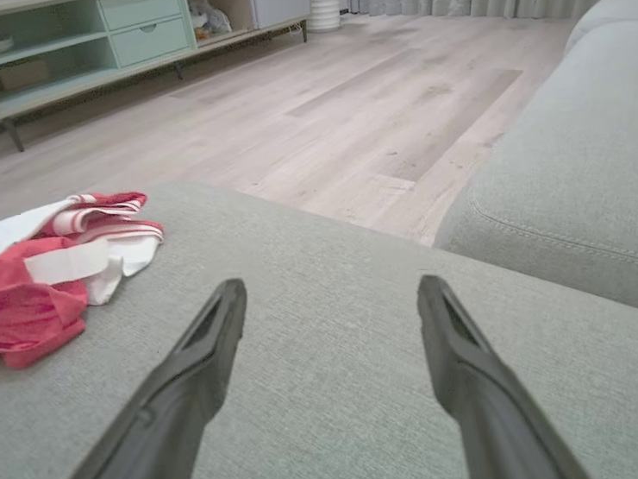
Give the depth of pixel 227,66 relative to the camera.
about 249.0 centimeters
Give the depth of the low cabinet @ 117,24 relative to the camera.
about 183.4 centimeters
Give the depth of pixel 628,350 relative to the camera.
about 25.0 centimeters
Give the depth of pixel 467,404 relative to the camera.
about 7.2 centimeters
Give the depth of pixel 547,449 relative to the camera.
about 6.0 centimeters
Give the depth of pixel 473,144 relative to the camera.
about 136.4 centimeters
